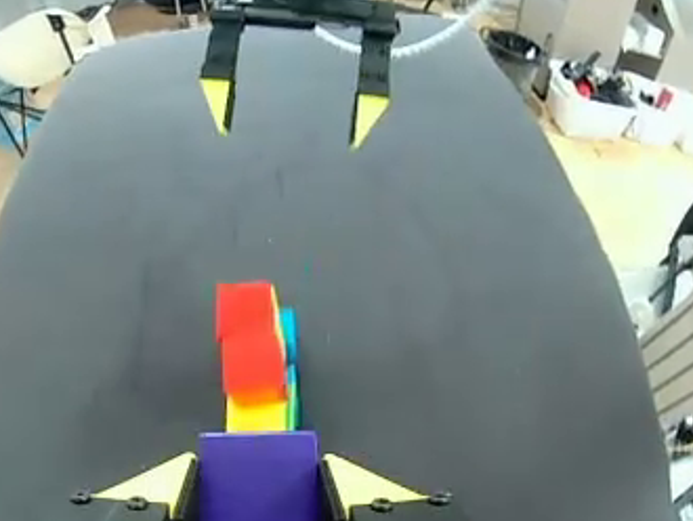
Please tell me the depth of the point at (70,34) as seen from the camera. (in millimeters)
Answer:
1201
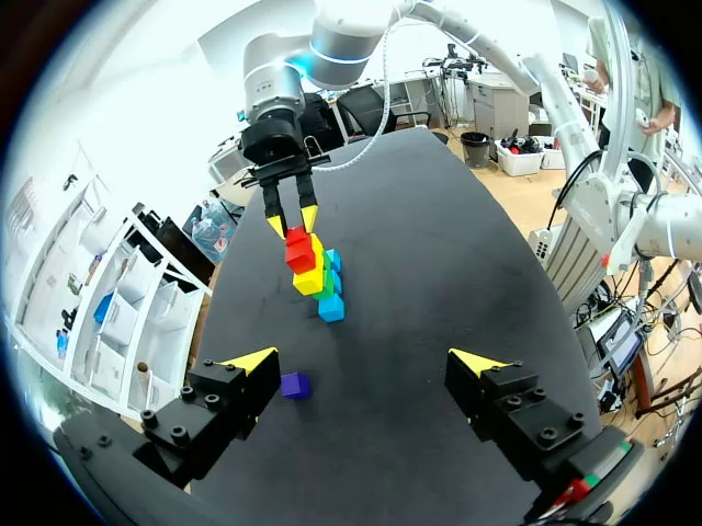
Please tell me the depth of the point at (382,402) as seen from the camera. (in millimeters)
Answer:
255
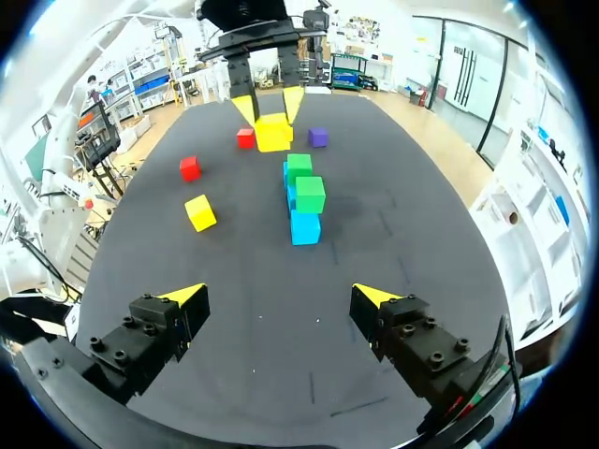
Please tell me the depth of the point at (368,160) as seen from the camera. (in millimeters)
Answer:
340
